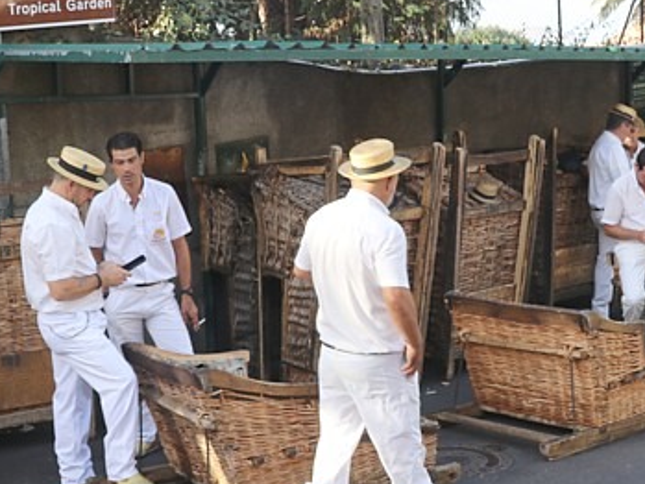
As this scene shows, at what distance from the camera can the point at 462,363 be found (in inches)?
435

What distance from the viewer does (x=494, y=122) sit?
12.7 m

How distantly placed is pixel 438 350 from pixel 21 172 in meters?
3.37

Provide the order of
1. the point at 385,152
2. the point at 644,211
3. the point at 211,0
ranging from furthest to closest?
the point at 211,0 > the point at 644,211 > the point at 385,152

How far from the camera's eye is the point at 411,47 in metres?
9.58

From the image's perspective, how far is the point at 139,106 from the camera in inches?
391

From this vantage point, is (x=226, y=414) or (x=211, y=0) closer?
(x=226, y=414)

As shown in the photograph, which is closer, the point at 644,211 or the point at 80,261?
the point at 80,261

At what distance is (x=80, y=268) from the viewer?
297 inches

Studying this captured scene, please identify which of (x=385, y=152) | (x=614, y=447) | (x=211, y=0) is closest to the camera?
(x=385, y=152)

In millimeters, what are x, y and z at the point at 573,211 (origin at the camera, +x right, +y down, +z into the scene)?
(2085, -253, 12119)

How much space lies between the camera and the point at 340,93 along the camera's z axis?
11408 mm

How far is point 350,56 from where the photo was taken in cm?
906

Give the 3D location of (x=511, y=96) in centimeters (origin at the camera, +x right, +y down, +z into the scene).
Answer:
(165, -127, 1279)

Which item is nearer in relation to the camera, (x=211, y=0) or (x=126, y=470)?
(x=126, y=470)

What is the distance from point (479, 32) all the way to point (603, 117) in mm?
7247

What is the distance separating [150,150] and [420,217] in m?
1.89

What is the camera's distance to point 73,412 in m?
7.85

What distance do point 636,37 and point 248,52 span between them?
17005mm

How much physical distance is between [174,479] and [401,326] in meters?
2.04

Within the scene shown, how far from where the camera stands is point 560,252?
1199 centimetres

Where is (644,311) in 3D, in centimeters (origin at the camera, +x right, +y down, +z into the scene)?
(245, 53, 1109)

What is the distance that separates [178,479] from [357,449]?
106cm
